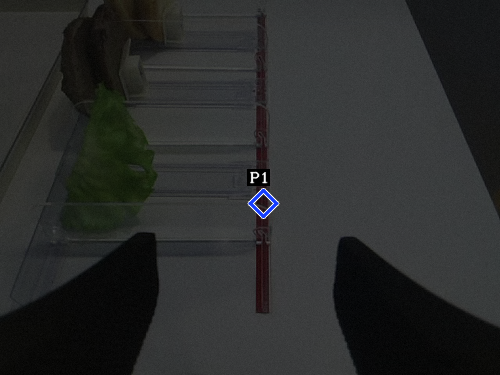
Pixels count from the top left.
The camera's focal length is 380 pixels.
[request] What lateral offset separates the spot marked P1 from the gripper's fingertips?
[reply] Right 0.012 meters.
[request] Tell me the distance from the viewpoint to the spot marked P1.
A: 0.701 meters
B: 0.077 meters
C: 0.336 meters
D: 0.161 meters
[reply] C
